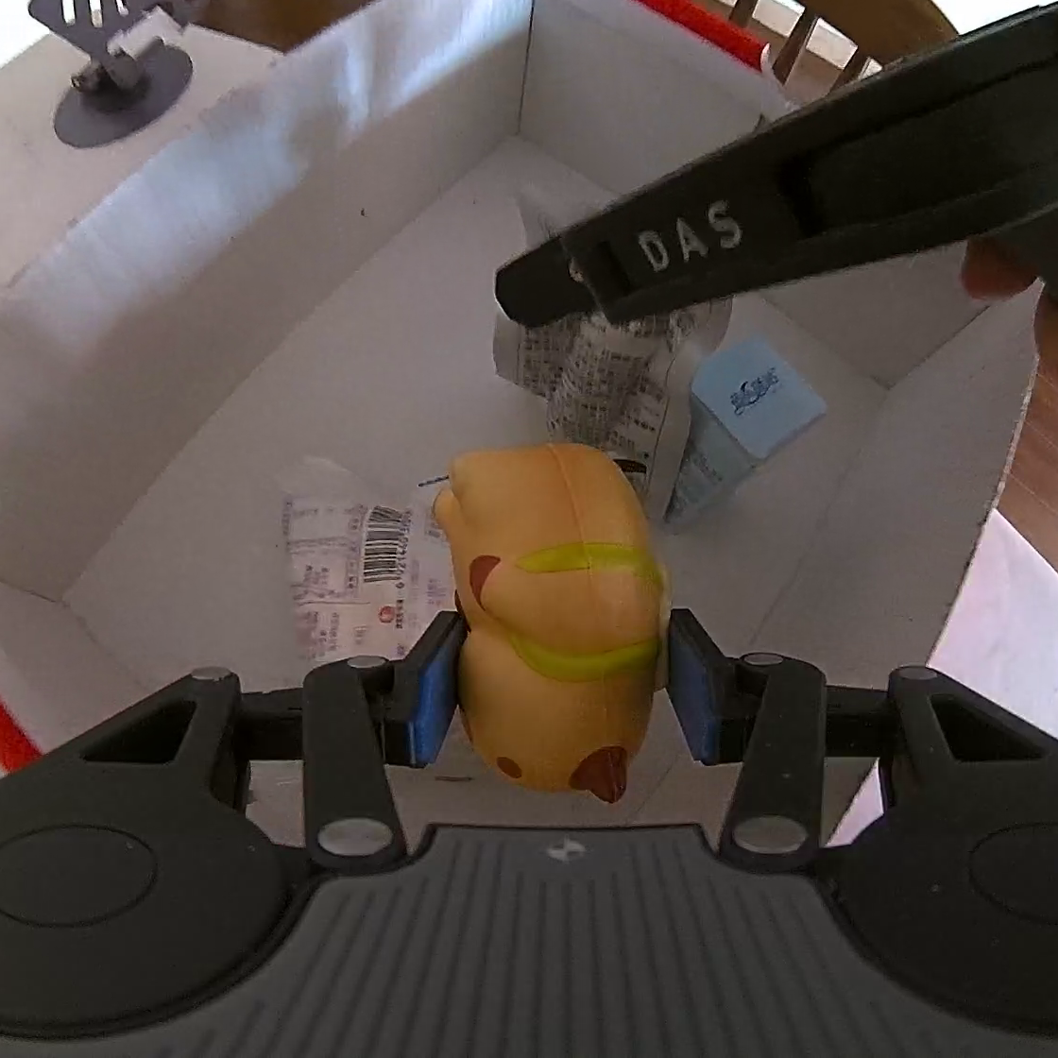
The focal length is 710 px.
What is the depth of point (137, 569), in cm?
20.6
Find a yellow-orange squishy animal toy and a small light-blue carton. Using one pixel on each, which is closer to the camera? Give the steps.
Yellow-orange squishy animal toy: pixel (562, 577), depth: about 11.5 cm
Small light-blue carton: pixel (746, 417), depth: about 17.9 cm
Depths: 11.5 < 17.9
Answer: yellow-orange squishy animal toy
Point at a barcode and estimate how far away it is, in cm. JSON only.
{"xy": [385, 545], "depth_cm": 18.4}
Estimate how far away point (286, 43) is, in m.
1.325
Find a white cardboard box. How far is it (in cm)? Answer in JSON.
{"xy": [383, 143], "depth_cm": 21.6}
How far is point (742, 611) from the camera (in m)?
0.232
